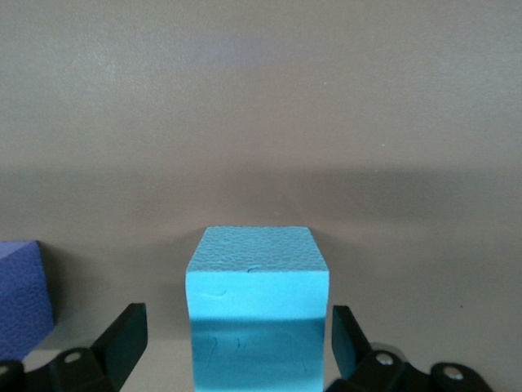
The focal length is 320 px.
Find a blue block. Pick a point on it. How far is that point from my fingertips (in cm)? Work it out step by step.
Where the fingertips would meet: at (242, 312), depth ~ 16.4 cm
Blue block: at (26, 314), depth ~ 17.7 cm
Ahead = object depth - fingertip depth = 17.7 - 16.4 = 1.3 cm
Right of the fingertips ~ -12.3 cm
Down from the fingertips ~ 0.6 cm
Distance = sqrt(ahead**2 + right**2 + down**2) = sqrt(1.3**2 + (-12.3)**2 + 0.6**2) = 12.4 cm
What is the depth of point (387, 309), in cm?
19.8
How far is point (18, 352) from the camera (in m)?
0.171
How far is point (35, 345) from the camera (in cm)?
18.4
